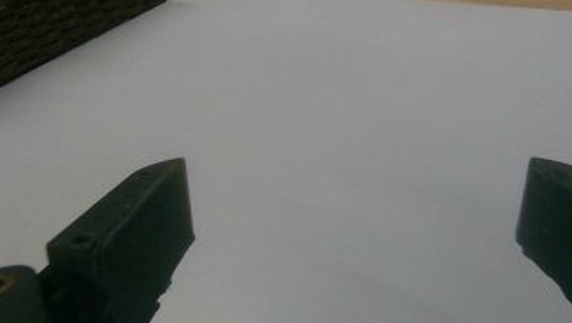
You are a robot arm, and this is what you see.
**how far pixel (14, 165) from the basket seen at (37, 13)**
19.7 cm.

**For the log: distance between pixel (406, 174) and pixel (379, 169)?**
1.6 cm.

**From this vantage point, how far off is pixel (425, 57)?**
30.2 cm.

